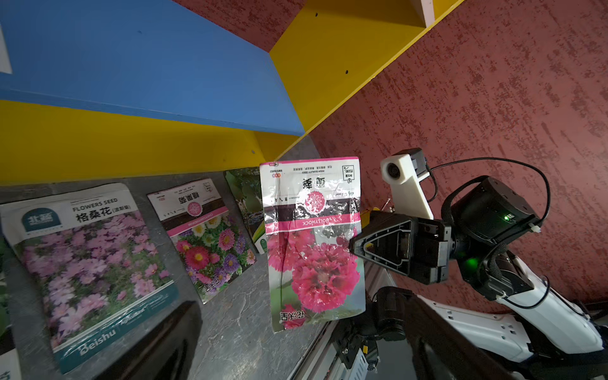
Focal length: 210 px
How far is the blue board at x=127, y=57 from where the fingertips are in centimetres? 28.9 centimetres
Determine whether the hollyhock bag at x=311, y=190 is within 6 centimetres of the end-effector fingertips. Nope
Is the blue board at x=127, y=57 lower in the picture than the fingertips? Nope
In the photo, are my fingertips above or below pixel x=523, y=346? Above
